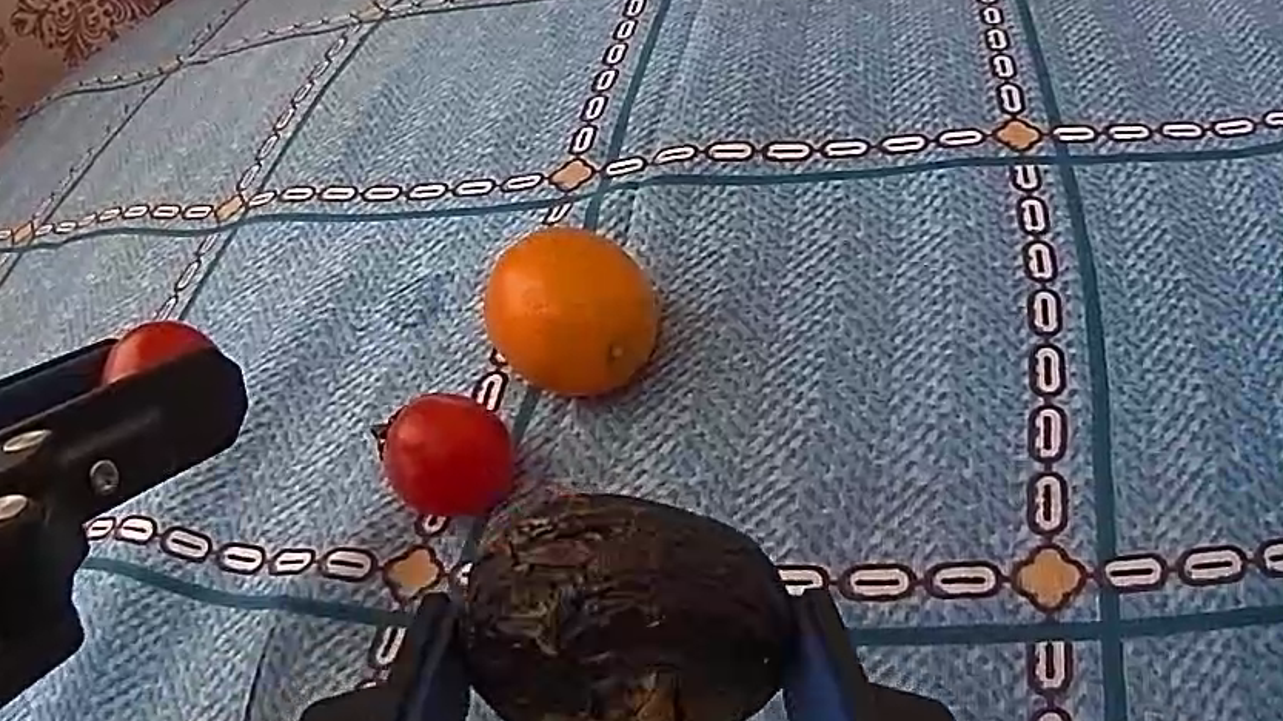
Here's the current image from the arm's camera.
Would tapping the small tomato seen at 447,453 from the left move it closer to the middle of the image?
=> Yes
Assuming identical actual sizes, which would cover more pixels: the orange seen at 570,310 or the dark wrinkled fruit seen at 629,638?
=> The dark wrinkled fruit
